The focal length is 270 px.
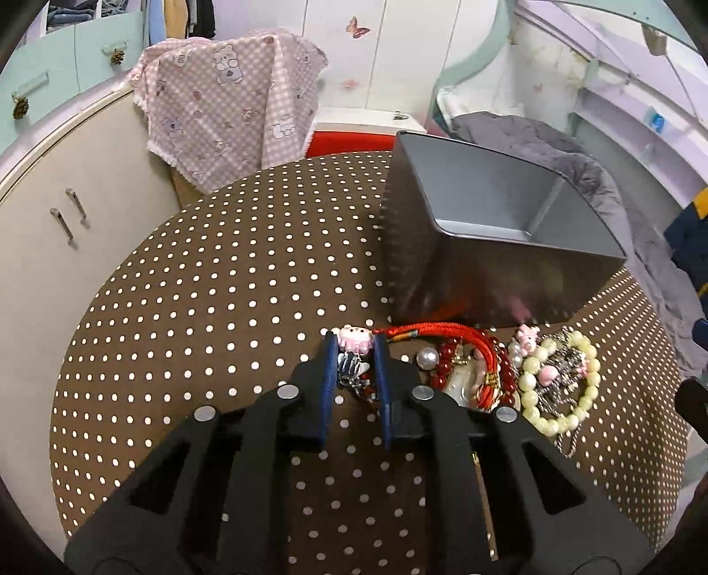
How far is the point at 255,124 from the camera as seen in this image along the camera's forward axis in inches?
27.09

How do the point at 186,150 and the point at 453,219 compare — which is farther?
the point at 186,150

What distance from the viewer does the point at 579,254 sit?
0.312 feet

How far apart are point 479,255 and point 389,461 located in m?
0.092

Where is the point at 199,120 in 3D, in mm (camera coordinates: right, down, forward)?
(-485, -476, 650)

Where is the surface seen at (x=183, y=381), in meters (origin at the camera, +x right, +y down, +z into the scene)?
(-0.081, 0.051, 0.103)

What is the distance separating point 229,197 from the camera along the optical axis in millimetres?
191

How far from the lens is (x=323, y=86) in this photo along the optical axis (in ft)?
3.987

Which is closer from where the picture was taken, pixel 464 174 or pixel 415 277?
pixel 415 277

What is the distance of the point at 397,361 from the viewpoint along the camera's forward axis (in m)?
0.095

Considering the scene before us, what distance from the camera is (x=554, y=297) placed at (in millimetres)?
124

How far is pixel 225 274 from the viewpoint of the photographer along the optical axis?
0.478ft

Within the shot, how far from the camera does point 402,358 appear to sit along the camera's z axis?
0.127m

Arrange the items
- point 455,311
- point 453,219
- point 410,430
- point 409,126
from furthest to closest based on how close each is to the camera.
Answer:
1. point 409,126
2. point 453,219
3. point 455,311
4. point 410,430

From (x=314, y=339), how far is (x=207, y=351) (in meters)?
0.054

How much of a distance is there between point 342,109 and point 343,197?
136.8 cm

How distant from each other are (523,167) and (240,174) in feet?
2.784
